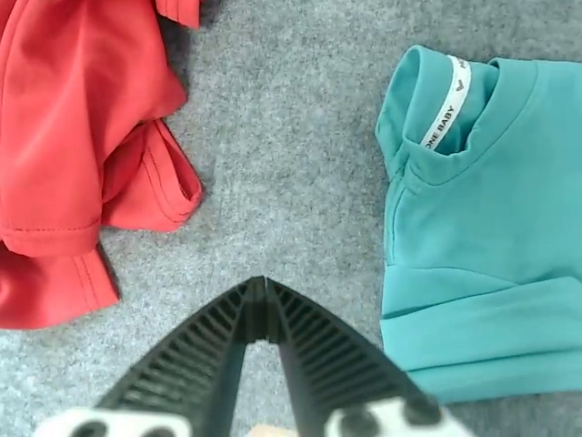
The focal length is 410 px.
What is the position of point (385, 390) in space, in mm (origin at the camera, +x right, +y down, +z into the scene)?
(19, 34, 83)

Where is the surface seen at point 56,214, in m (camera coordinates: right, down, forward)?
(-0.119, -0.002, 0.210)

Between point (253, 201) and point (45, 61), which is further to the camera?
point (253, 201)

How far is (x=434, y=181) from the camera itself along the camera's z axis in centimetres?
21.5

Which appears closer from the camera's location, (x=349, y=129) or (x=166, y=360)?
(x=166, y=360)

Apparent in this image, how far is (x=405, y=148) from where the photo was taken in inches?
8.00

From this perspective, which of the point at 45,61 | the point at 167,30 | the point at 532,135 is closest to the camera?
the point at 45,61

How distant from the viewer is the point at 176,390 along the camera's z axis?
8.4 cm

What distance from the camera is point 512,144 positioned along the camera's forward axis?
218mm

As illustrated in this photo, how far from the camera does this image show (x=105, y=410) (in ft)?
0.253

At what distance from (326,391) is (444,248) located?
16.6 cm

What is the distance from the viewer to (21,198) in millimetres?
202

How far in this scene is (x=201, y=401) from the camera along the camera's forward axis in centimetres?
8.1

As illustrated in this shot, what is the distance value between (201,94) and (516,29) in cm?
18.2

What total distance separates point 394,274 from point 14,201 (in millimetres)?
199

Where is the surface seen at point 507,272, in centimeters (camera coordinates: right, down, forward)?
(12.3, 3.0, 23.1)

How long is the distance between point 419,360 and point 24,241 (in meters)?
0.222

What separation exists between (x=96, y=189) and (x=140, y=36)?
8.2 centimetres

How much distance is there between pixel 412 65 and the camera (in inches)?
8.22

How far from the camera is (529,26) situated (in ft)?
0.751

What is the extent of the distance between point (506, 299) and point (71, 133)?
24.1 centimetres

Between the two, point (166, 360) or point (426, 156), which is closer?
point (166, 360)

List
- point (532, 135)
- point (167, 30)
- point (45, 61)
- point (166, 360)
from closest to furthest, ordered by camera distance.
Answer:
point (166, 360)
point (45, 61)
point (532, 135)
point (167, 30)
